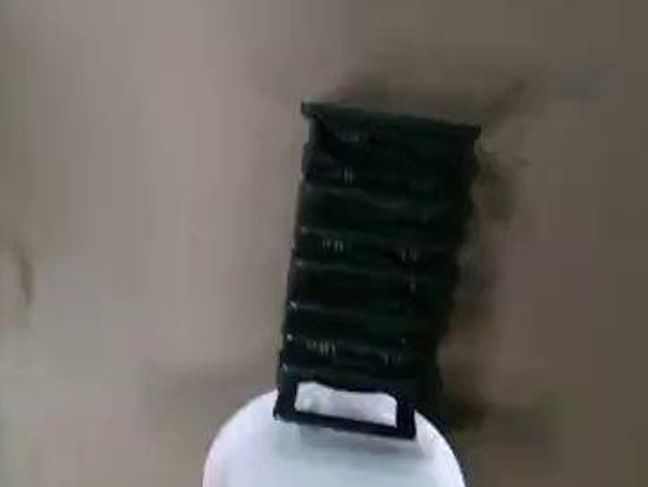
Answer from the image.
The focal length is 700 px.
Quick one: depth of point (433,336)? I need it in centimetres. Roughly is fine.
approx. 54 cm
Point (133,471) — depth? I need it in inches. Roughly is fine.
approx. 23 in
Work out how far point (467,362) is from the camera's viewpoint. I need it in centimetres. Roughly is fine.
approx. 56 cm
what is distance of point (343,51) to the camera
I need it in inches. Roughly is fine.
approx. 21 in
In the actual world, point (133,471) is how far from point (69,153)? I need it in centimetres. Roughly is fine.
approx. 27 cm
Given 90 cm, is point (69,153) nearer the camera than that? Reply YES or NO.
YES
